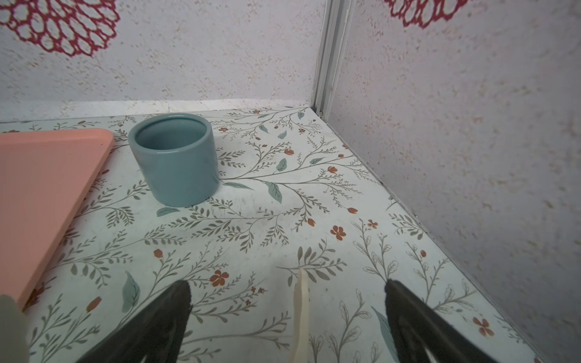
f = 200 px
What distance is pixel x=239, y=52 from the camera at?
Approximately 41.1 cm.
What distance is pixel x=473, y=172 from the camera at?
Approximately 23.9 cm.
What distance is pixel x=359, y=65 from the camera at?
Approximately 38.7 cm.
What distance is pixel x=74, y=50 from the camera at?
Approximately 33.2 cm.
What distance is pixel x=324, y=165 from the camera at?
Approximately 31.2 cm.
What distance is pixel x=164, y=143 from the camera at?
Approximately 23.0 cm.
